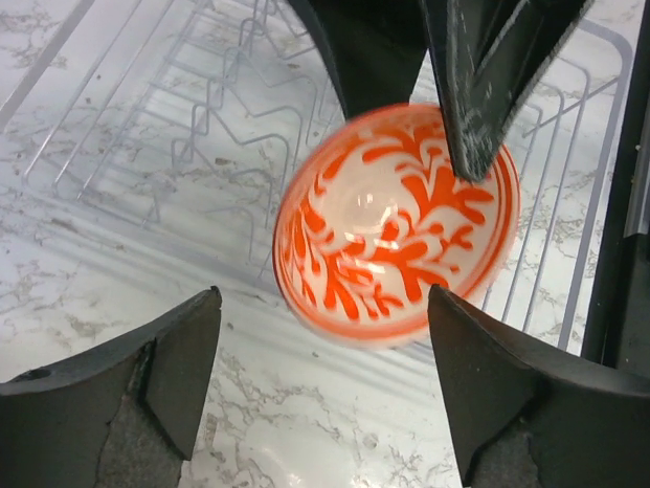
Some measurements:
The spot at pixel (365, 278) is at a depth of twenty-one centimetres.
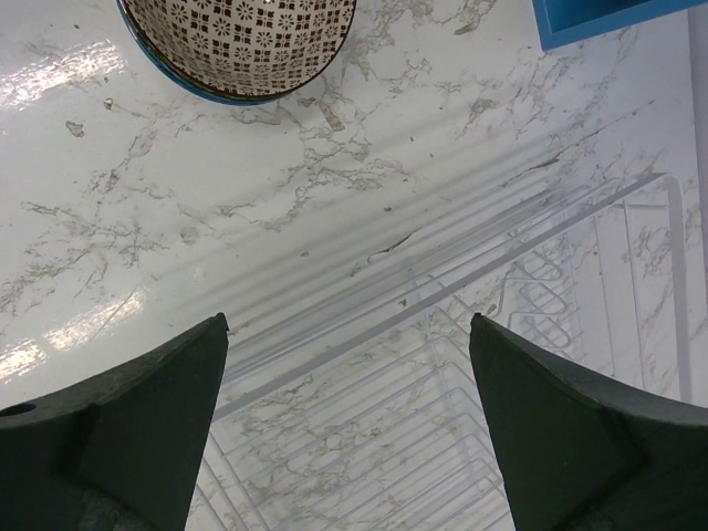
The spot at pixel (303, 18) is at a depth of twenty-five centimetres.
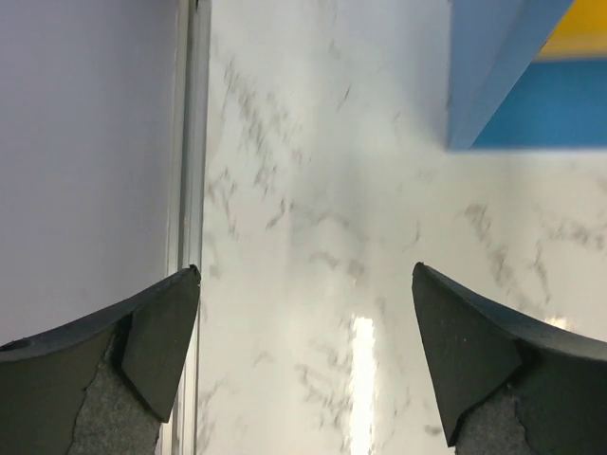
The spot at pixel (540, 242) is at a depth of twenty-three centimetres.
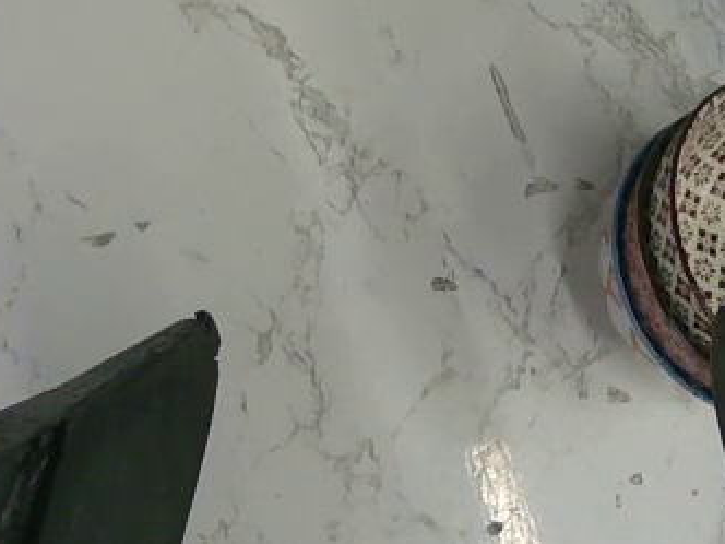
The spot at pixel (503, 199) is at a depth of thirty-five centimetres.
